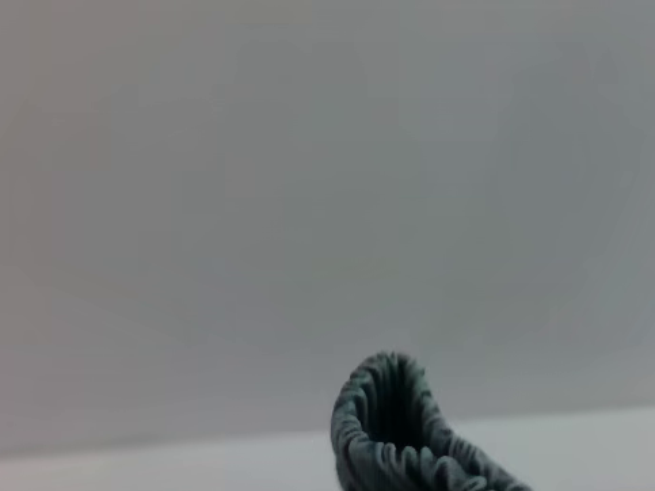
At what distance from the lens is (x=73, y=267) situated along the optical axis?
0.323m

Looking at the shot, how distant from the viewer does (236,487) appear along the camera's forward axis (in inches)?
15.46

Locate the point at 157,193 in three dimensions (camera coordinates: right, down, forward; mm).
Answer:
(-67, -21, 324)

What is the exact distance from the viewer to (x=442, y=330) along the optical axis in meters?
0.456

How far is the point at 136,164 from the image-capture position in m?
0.314

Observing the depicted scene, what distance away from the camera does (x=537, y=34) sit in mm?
396

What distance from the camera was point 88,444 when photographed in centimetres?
36.8

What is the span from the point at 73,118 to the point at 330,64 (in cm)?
10.5

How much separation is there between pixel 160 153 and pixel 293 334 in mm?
120

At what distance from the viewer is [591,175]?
0.464 metres

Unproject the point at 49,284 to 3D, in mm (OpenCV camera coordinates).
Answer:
(-108, 15, 321)

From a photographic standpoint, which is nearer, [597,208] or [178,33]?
[178,33]

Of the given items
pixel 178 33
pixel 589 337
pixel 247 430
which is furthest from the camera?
pixel 589 337

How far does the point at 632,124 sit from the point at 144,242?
28.6cm

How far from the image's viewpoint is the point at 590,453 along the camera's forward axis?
0.565 metres

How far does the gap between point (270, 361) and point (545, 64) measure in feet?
0.644

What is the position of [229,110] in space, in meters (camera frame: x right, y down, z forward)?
(-0.038, -0.053, 0.321)

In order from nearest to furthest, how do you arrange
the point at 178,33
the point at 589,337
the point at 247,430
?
the point at 178,33 → the point at 247,430 → the point at 589,337

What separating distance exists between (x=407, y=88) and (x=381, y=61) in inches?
0.81

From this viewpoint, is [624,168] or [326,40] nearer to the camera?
[326,40]

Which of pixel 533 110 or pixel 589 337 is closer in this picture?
pixel 533 110

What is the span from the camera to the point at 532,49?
1.306 ft
